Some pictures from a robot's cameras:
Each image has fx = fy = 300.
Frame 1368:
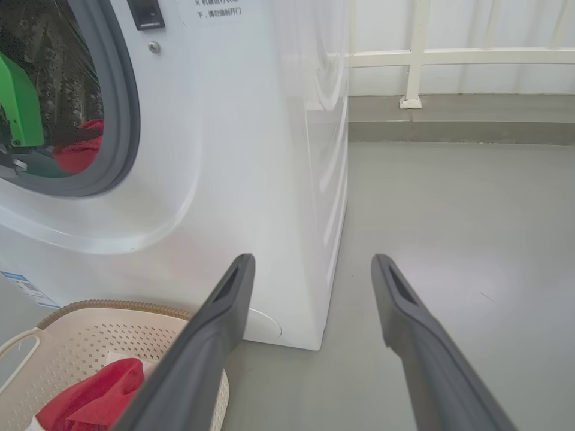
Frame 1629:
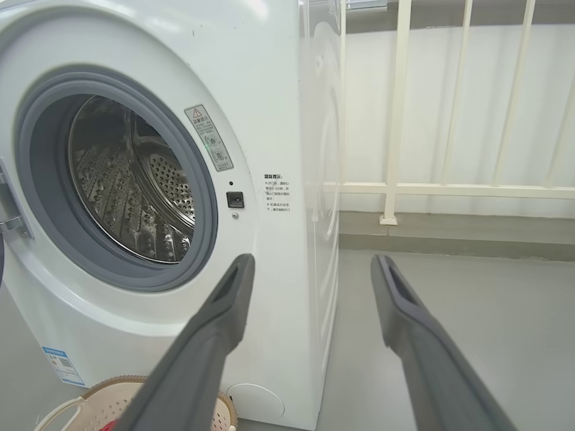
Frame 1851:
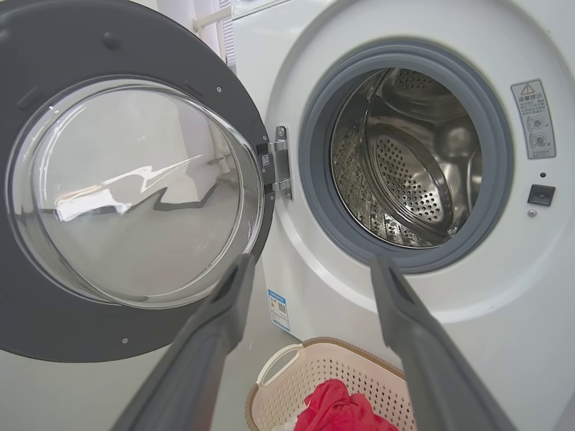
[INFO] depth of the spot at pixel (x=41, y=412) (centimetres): 61.2
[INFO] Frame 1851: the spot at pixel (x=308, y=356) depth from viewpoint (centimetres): 56.1
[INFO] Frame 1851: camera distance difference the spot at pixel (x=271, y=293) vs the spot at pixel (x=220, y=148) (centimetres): 25.0
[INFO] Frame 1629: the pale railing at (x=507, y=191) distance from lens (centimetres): 113.4
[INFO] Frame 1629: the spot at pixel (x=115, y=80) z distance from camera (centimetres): 37.7
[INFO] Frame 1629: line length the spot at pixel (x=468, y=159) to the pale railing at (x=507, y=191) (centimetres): 19.9
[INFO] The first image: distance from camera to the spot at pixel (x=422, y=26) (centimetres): 92.7
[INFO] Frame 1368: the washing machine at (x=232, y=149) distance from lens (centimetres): 25.0
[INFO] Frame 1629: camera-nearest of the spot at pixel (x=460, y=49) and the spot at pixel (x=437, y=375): spot at pixel (x=437, y=375)
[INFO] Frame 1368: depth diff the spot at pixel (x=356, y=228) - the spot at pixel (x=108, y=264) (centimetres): 29.1
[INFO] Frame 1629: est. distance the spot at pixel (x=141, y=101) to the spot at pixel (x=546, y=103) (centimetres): 141.0
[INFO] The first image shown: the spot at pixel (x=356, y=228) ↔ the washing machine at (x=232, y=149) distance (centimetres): 51.5
